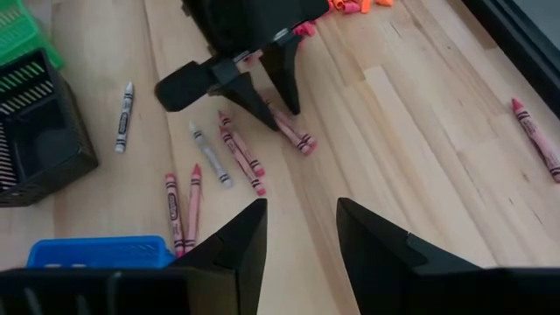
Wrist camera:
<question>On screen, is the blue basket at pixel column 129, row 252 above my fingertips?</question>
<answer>no</answer>
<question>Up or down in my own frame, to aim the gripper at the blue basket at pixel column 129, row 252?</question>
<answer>down</answer>
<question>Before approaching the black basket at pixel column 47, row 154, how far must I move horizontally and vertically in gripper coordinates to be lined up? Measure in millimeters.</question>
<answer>left 276 mm, down 53 mm</answer>
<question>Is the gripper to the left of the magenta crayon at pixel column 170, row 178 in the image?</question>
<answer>no</answer>
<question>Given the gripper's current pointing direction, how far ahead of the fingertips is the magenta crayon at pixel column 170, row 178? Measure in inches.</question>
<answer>about 7 in</answer>
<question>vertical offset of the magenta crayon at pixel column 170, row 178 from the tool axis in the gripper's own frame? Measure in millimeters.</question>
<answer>down 66 mm</answer>
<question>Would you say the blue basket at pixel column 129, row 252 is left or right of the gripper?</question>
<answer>left</answer>
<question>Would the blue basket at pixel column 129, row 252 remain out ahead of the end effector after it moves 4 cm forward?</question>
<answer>yes</answer>
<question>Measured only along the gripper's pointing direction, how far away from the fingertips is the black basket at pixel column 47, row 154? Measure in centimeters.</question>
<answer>about 21 cm</answer>
